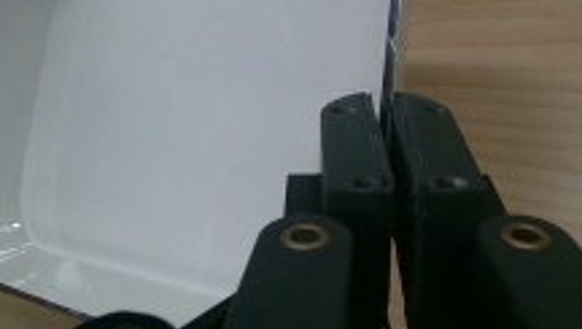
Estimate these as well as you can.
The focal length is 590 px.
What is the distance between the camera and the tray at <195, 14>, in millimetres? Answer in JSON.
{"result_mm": 173}
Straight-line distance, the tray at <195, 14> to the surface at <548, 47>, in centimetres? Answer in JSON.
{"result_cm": 11.8}
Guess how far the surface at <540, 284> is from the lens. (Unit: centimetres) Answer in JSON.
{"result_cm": 6.4}
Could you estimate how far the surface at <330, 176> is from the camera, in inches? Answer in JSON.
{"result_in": 3.3}
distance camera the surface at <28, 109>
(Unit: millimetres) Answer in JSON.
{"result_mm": 204}
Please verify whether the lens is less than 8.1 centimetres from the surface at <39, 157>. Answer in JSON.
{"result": false}
